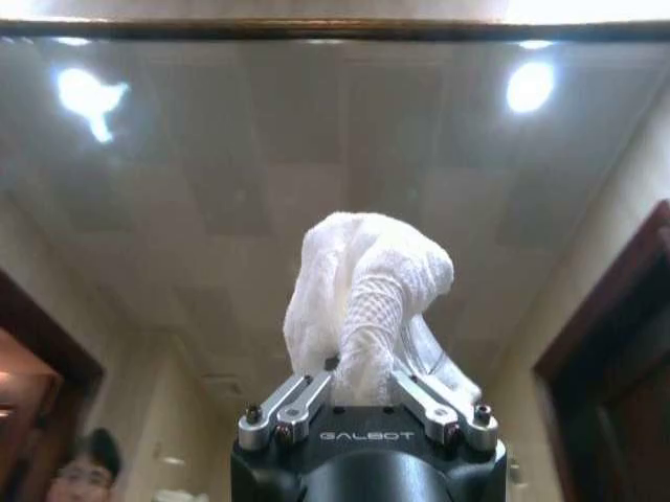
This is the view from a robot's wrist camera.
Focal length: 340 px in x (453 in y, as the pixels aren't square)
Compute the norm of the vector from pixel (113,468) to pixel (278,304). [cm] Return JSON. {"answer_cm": 77.0}
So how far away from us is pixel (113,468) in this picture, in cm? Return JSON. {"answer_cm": 121.7}
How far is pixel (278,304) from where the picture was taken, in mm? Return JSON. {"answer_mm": 1571}
